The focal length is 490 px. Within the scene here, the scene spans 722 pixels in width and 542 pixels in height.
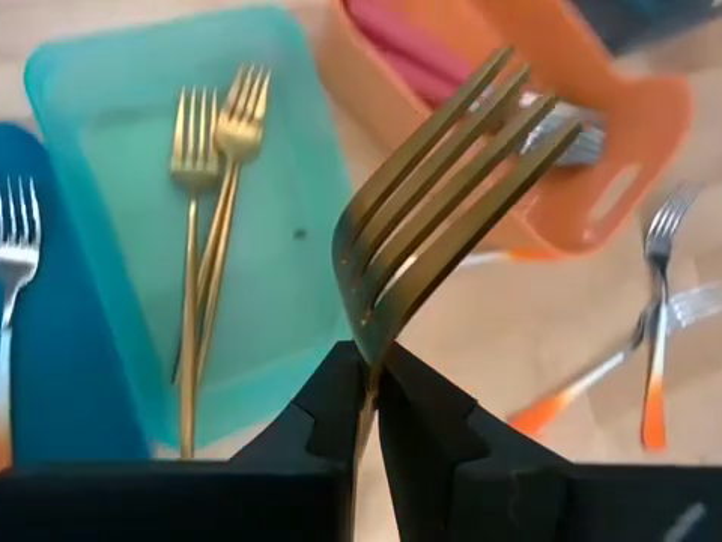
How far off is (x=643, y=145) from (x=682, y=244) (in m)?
0.139

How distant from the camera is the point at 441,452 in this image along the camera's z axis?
0.062 m

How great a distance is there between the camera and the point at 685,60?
0.411 m

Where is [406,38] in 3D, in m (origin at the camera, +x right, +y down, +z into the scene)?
(0.026, -0.135, 0.287)

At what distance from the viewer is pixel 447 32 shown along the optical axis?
1.084 ft

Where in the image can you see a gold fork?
(435,196)

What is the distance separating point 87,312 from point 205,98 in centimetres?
13.8

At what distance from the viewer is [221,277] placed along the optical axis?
278 mm

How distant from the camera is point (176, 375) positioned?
269 millimetres

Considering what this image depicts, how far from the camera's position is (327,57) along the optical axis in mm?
281

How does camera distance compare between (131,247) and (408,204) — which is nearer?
(408,204)

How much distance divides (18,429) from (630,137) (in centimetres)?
39.5

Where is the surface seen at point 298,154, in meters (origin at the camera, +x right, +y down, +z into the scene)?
(-0.039, -0.072, 0.299)

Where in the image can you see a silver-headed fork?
(17,262)

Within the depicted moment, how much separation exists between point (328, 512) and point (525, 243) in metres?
0.266

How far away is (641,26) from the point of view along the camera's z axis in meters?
0.392

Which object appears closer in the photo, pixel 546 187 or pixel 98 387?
pixel 98 387

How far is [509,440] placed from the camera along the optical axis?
65mm

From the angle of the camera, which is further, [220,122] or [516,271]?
[516,271]
